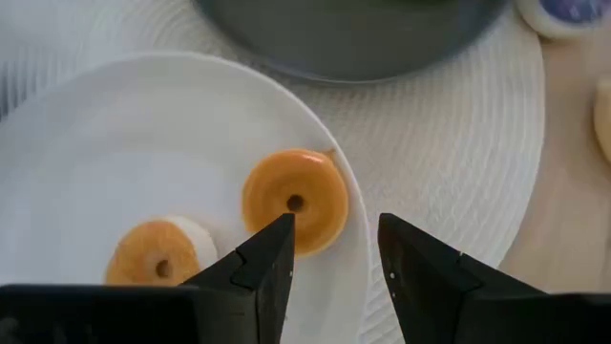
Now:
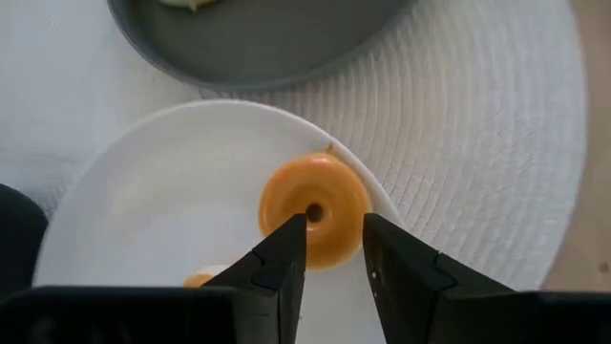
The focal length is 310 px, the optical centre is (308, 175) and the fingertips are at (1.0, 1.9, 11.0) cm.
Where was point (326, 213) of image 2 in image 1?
[306, 206]
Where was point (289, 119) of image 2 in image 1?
[300, 110]
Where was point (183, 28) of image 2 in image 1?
out of view
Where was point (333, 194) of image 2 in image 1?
[320, 193]
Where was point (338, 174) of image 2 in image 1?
[330, 177]
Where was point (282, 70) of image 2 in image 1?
[309, 65]
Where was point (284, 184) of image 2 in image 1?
[275, 170]
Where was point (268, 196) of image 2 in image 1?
[256, 176]
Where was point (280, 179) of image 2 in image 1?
[272, 163]
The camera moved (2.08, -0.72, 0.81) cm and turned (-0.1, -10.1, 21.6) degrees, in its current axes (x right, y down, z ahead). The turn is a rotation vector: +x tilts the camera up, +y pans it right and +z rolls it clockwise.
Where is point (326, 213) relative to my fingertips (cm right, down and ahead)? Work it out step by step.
In image 1: (306, 206)
Lens distortion: small
With the camera's turn undone = (306, 206) rotated by (0.1, 10.1, -21.6) degrees = (372, 194)
Disparity in x = 372 - 326 = 46 px
Pixels from centre = 372 - 308 = 64 px
Depth = (focal length × move right - pixels from centre × move ahead) / disparity = (310 × 2.08 - 64 × 0.81) / 46 = (644.8 - 51.84) / 46 = 592.96 / 46 = 12.9 cm
Right of the camera = (x - centre x) × depth / focal length = (326 - 308) × 12.9 / 310 = 0.7 cm
Down from the camera = (y - centre y) × depth / focal length = (213 - 175) × 12.9 / 310 = 1.6 cm
From the fingertips = (right, down, depth) - fingertips = (0.7, 1.6, 12.9) - (1.0, 1.9, 11.0) = (-0.3, -0.3, 1.9) cm
Between the fingers? no
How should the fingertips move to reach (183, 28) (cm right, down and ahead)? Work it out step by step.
In image 1: out of view, so can't triangulate
Depth ≈ 17.4 cm
Right of the camera ≈ -7.1 cm
Down from the camera ≈ -8.4 cm
From the fingertips = (right, down, depth) - fingertips = (-7.1, -8.4, 17.4) - (1.0, 1.9, 11.0) = (-8.1, -10.3, 6.4) cm
Between the fingers? no
